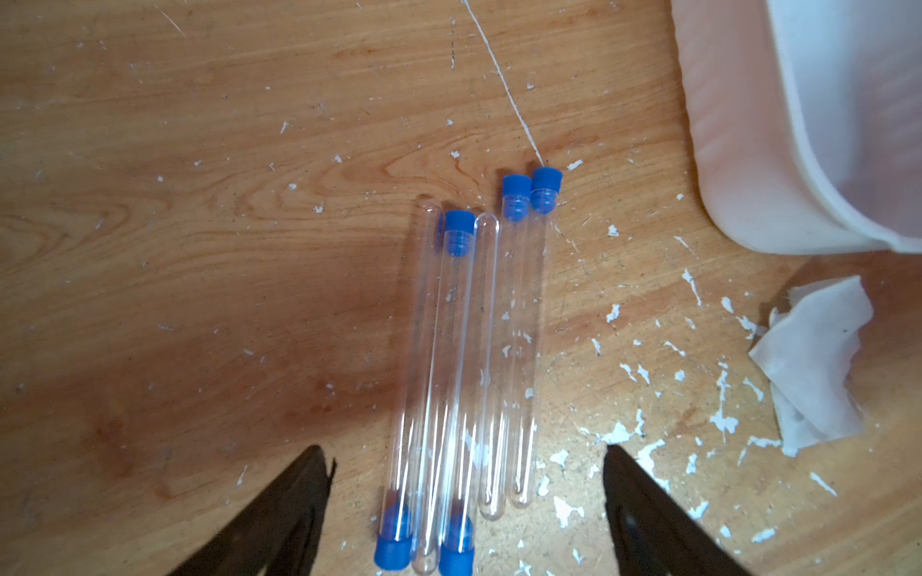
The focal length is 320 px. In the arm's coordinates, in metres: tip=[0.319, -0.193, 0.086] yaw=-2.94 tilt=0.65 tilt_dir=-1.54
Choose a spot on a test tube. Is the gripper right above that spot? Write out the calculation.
Test tube: pixel (401, 493)
Spot straight below the gripper: (448, 410)
Error right in the image ≈ -0.023 m
Error up in the image ≈ -0.036 m
Image right, in the arm's axes = (cos(yaw), sin(yaw)) = (cos(-2.94), sin(-2.94)) = (-0.980, -0.200)
Image up, in the arm's axes = (-sin(yaw), cos(yaw)) = (0.200, -0.980)
Move = error right × image right + error up × image up = -0.023 × (-0.980, -0.200) + (-0.036) × (0.200, -0.980) = (0.015, 0.040) m
New position = tip + move = (0.319, -0.193) + (0.015, 0.040) = (0.334, -0.153) m
Distance to move = √(0.015² + 0.040²) = 0.043 m
Lined up (within 0.02 m)? 0.043 ≥ 0.02, so no
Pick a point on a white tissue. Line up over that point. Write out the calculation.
White tissue: pixel (808, 346)
Spot straight below the gripper: (448, 410)
Error right in the image ≈ 0.213 m
Error up in the image ≈ 0.028 m
Image right, in the arm's axes = (cos(yaw), sin(yaw)) = (cos(-2.94), sin(-2.94)) = (-0.980, -0.200)
Image up, in the arm's axes = (-sin(yaw), cos(yaw)) = (0.200, -0.980)
Move = error right × image right + error up × image up = 0.213 × (-0.980, -0.200) + 0.028 × (0.200, -0.980) = (-0.203, -0.070) m
New position = tip + move = (0.319, -0.193) + (-0.203, -0.070) = (0.116, -0.263) m
Distance to move = √((-0.203)² + (-0.070)²) = 0.215 m
Lined up already (within 0.02 m)? 0.215 ≥ 0.02, so no
